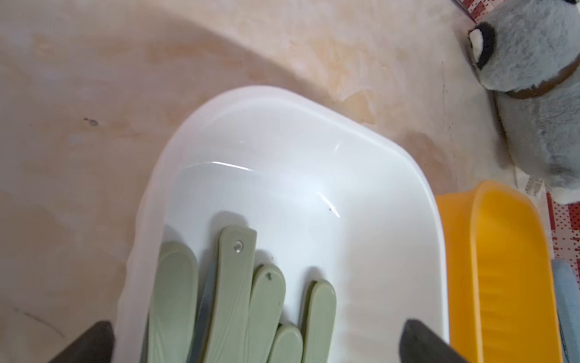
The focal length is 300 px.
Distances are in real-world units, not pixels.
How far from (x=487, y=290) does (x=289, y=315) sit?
10.59 inches

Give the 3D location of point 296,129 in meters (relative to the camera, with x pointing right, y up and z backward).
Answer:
(0.003, 0.026, -0.157)

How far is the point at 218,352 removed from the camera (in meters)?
0.136

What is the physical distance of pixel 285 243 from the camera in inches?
7.16

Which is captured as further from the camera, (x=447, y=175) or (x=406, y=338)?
(x=447, y=175)

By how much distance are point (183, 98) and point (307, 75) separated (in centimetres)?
9.9

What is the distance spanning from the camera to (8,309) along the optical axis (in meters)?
0.097

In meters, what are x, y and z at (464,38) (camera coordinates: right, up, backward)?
(0.231, 0.181, -0.421)

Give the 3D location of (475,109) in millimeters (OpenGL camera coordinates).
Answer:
(237, 89, -414)

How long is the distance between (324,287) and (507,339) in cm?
25.3

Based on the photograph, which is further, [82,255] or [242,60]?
[242,60]

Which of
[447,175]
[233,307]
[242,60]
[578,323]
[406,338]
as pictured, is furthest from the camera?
[578,323]

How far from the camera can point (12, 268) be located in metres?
0.099

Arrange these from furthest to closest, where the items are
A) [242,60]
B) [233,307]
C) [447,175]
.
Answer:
[447,175] > [242,60] > [233,307]

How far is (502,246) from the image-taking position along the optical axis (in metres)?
0.337

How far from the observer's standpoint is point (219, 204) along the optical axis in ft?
0.511

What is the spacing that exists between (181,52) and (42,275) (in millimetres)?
116

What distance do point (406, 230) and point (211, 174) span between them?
123mm

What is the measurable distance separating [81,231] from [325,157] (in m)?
0.129

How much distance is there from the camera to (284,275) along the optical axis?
7.05 inches

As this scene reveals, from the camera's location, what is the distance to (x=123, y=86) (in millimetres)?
131

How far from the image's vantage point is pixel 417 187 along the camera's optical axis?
185 millimetres

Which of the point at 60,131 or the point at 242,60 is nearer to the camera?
the point at 60,131
